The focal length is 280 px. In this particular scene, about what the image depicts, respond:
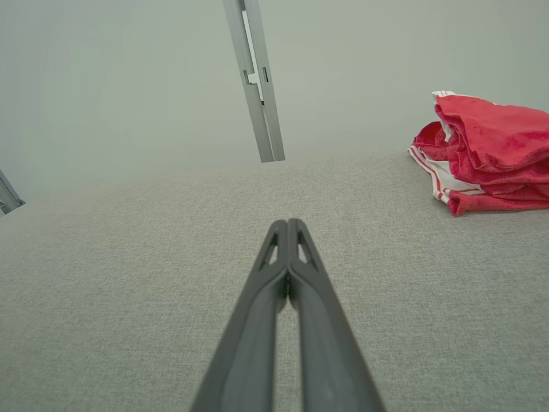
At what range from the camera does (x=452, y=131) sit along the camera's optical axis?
0.319 m

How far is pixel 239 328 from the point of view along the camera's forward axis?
0.064 metres

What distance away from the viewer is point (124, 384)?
0.691ft

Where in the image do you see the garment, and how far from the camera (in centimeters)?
(512,151), 26.6 centimeters

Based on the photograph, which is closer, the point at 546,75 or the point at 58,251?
the point at 58,251

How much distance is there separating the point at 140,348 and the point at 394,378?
19.4 centimetres

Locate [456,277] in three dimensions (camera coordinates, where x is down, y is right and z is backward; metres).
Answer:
(0.058, 0.149, -0.225)

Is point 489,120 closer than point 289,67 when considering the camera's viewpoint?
Yes

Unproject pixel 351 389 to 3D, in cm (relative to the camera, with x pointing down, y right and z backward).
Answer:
(3.5, 1.5, -5.2)

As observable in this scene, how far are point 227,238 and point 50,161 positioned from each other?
1.011m

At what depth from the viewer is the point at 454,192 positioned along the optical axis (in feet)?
0.935

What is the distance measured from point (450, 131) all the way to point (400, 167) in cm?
8.7

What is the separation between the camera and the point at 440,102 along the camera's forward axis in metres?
0.342

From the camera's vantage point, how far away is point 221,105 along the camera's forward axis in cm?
79.5

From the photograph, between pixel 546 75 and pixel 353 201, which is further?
pixel 546 75

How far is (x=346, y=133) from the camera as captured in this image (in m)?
0.776

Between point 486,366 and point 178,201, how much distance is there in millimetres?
393

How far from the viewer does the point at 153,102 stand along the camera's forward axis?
81.9 centimetres
